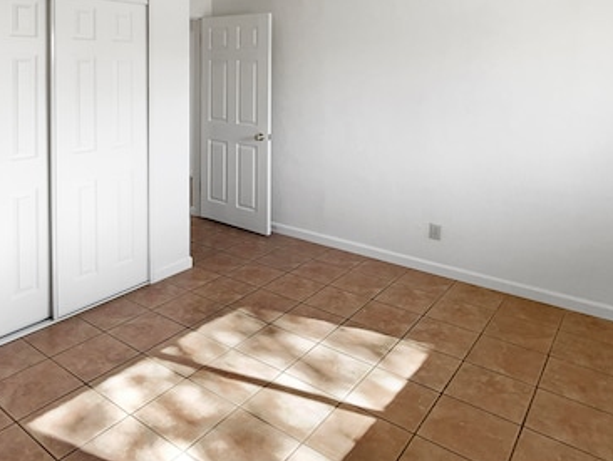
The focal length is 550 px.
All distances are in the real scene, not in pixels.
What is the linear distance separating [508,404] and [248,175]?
3.11 meters

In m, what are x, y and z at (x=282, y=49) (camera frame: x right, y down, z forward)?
(-0.23, -1.68, 4.93)

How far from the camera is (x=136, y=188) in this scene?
374 centimetres

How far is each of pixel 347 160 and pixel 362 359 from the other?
2101 millimetres

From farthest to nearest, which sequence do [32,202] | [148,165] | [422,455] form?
[148,165] → [32,202] → [422,455]

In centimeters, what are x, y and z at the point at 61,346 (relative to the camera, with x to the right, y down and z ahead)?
(-141, 66, 305)

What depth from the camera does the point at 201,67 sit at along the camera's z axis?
527cm

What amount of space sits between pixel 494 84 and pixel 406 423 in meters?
2.49

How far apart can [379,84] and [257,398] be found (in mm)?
2786

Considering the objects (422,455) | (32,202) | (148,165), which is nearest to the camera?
(422,455)

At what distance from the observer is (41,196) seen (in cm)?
312

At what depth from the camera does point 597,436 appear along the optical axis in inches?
104

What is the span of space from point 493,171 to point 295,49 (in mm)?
2016

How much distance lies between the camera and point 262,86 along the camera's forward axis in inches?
190

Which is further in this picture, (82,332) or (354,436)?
(82,332)

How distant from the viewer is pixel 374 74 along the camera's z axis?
14.7 ft

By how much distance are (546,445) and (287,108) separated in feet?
11.3

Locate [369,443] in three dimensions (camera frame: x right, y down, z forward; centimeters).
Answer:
(25, 89, 246)

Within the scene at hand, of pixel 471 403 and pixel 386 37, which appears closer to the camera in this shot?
pixel 471 403

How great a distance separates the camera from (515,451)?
2492 mm

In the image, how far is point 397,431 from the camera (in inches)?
101

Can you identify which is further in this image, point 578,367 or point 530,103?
point 530,103

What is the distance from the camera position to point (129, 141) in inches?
143
